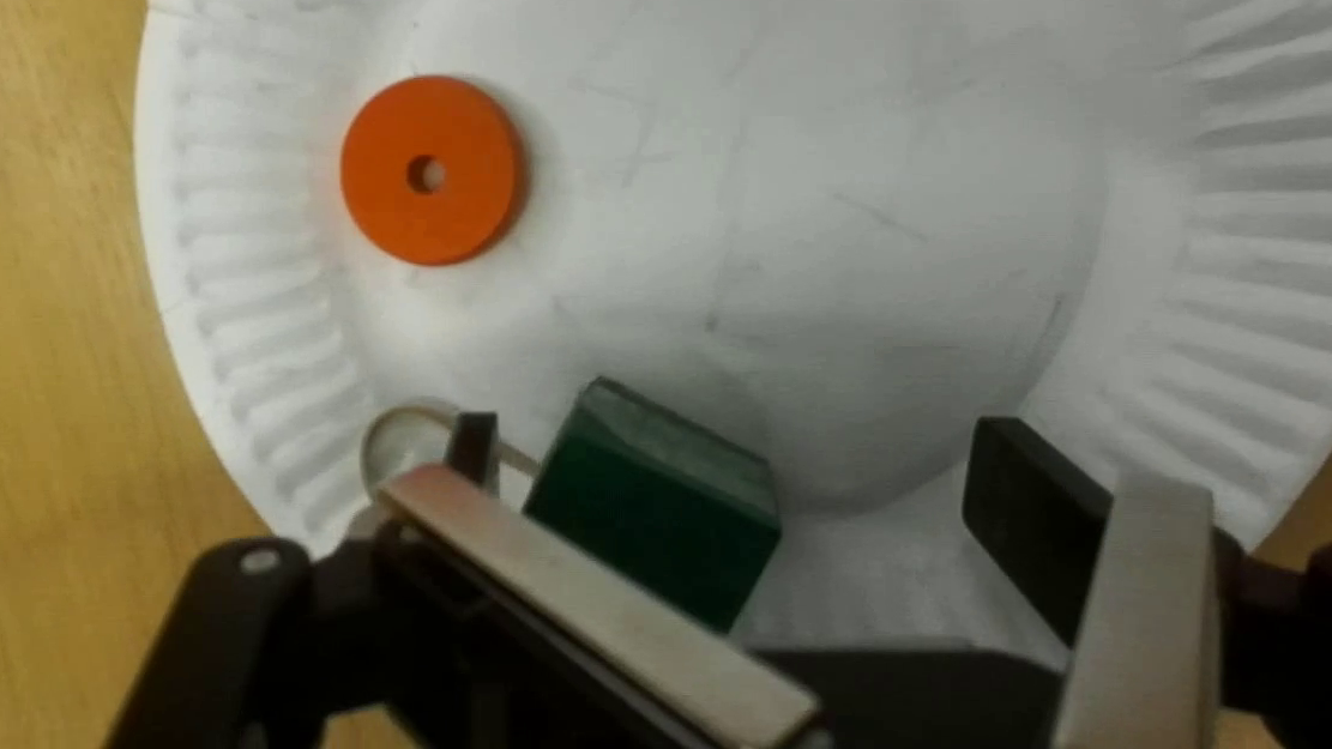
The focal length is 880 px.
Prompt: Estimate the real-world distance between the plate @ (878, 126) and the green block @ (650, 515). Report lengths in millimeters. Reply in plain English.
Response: The distance separating the plate @ (878, 126) and the green block @ (650, 515) is roughly 88 mm.

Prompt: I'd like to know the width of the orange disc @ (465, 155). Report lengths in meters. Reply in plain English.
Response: The width of the orange disc @ (465, 155) is 0.040 m.

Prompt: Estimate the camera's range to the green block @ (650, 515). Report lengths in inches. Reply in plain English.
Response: From where the picture was taken, the green block @ (650, 515) is about 6.0 in away.

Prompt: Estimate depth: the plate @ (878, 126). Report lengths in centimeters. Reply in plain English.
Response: The depth of the plate @ (878, 126) is 17.2 cm.

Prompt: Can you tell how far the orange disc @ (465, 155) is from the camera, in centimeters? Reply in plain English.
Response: The camera is separated from the orange disc @ (465, 155) by 18.0 cm.

